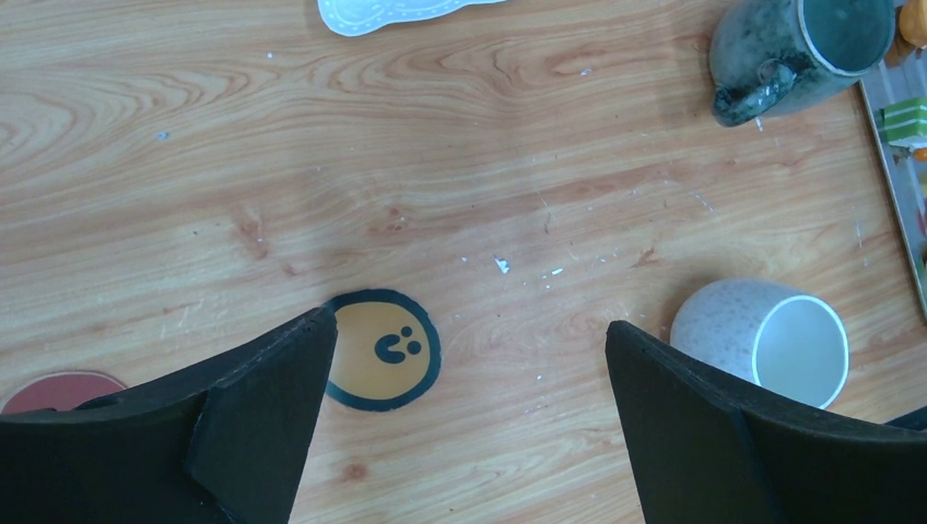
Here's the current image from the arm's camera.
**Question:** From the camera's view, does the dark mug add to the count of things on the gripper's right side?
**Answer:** yes

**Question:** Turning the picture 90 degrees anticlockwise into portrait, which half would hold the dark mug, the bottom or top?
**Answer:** top

